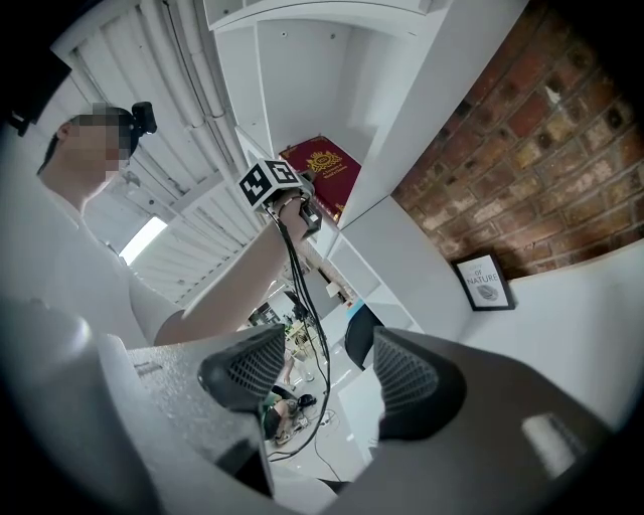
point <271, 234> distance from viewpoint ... 0.24 m
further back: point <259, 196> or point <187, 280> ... point <187, 280>
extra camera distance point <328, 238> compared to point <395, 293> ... 0.09 m
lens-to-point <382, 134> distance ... 0.14 m
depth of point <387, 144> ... 0.16 m
